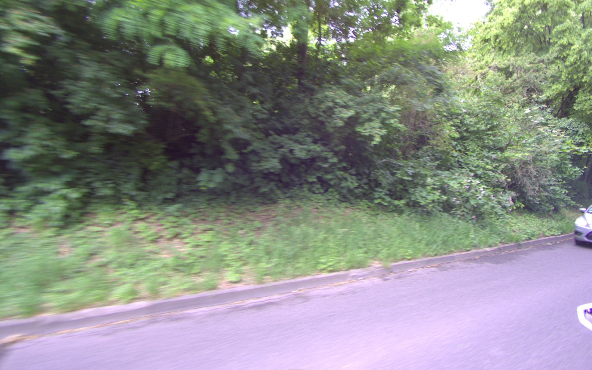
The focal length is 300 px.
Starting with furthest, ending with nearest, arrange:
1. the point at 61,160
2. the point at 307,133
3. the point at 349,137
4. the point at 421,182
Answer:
the point at 421,182 → the point at 349,137 → the point at 307,133 → the point at 61,160

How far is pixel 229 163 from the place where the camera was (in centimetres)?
619

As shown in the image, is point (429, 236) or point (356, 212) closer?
point (429, 236)

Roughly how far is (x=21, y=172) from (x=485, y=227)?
10.1 metres

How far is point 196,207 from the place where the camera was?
6001 millimetres

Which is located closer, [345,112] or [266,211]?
[345,112]

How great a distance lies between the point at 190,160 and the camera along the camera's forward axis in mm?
6949

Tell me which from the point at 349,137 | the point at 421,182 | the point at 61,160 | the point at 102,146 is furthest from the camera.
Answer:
the point at 421,182

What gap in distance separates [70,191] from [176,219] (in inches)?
64.3

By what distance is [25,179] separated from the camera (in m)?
4.98

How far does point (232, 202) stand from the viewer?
652 centimetres

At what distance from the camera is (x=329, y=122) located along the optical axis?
692cm

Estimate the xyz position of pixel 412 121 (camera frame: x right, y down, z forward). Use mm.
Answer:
(3892, -2148, 10355)

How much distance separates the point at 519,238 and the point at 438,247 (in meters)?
3.80

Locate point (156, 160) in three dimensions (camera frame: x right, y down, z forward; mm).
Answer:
(-2811, -519, 6031)

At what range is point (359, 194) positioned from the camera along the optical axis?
851cm

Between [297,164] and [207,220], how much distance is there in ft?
9.89

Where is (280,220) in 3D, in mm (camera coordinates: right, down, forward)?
(-361, 656, 6173)

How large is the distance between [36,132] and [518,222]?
1226cm

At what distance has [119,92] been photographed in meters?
5.29

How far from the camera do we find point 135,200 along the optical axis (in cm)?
567

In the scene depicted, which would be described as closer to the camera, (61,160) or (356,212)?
(61,160)

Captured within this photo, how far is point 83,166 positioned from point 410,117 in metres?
8.84
